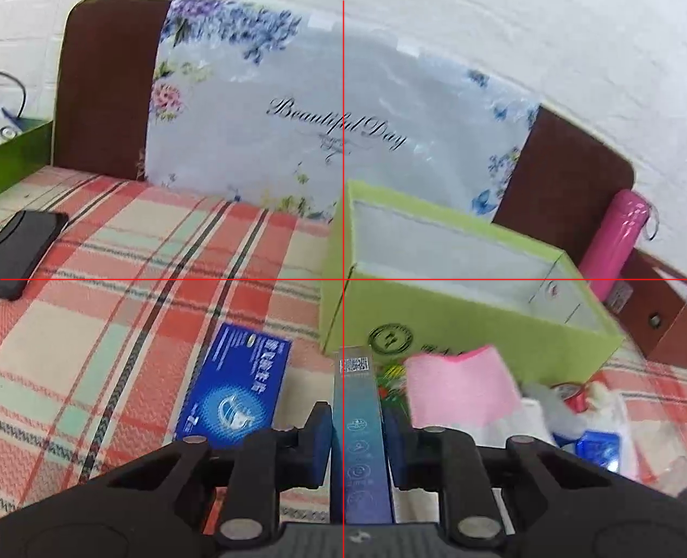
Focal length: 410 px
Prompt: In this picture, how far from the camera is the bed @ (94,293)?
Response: Roughly 30.0 cm.

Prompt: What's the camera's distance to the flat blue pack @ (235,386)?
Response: Roughly 25.2 cm.

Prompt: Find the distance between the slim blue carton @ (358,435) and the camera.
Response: Roughly 12.1 cm.

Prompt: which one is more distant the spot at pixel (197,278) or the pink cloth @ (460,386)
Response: The spot at pixel (197,278).

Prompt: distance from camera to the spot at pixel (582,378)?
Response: Roughly 34.8 cm.

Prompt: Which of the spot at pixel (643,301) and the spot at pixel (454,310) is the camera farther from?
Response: The spot at pixel (643,301).

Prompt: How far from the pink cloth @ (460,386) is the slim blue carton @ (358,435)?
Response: Roughly 14.4 cm.

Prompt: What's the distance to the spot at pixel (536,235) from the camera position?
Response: Roughly 55.3 cm.

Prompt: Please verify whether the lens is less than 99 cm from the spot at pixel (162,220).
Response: Yes.

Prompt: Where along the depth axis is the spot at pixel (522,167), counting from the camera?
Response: Roughly 49.9 cm.

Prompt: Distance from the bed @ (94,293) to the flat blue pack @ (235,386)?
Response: Roughly 16.2 cm.

